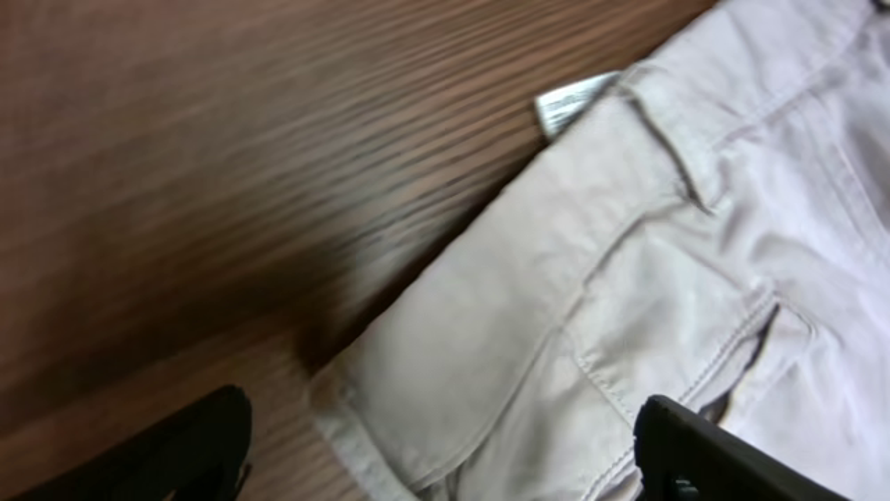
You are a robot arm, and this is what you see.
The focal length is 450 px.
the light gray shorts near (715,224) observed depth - 16 cm
